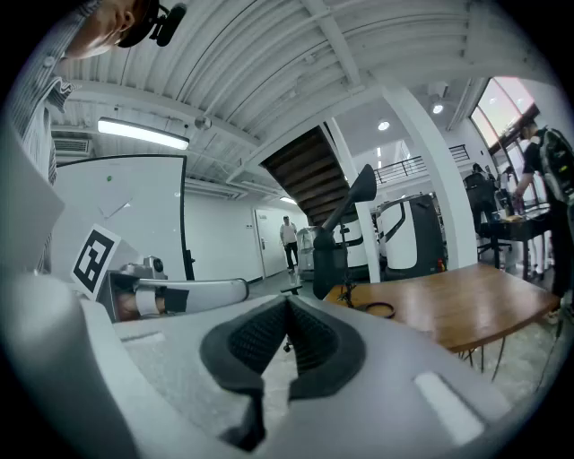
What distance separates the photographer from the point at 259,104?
141.7 cm

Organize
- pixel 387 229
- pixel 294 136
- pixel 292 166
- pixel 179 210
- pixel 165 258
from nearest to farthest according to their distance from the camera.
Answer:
1. pixel 165 258
2. pixel 179 210
3. pixel 387 229
4. pixel 294 136
5. pixel 292 166

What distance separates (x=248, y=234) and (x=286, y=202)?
1814 millimetres

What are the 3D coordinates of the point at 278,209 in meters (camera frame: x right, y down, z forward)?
(-0.330, -0.688, 4.669)

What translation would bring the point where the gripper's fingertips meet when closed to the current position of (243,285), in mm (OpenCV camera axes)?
(-36, 2, 17)

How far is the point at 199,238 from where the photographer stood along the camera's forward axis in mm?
2636

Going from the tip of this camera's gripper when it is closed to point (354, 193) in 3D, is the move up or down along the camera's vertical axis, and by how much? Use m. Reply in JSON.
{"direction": "up", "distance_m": 0.193}

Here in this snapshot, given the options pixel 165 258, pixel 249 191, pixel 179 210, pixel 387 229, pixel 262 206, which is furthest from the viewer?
pixel 262 206

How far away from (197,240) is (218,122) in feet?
7.462

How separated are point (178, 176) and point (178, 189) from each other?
0.090 metres

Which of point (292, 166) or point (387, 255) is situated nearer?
point (387, 255)

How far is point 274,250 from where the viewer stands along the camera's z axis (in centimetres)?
427.7

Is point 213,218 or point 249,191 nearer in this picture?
point 213,218

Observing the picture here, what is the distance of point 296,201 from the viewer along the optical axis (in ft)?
10.192

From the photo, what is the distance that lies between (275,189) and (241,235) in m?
1.545

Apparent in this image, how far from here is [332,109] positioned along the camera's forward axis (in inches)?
54.85

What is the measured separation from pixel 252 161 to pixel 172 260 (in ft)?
7.251

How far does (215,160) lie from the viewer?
2.196 m

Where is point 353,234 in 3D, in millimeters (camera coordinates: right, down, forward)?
(1050, 85, 2040)

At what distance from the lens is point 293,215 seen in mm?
4716

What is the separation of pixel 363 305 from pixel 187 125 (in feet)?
8.912

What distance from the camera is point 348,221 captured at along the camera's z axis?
83.01 inches

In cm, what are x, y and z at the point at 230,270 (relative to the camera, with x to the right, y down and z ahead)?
(-137.8, 99.8, 306.7)

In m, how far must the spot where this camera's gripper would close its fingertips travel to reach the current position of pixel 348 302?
0.517

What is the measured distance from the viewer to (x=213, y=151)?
208.2 centimetres

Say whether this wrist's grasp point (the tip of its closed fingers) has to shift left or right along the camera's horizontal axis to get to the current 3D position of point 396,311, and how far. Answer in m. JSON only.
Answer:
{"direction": "right", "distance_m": 0.460}

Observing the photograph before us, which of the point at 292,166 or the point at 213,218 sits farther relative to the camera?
the point at 213,218
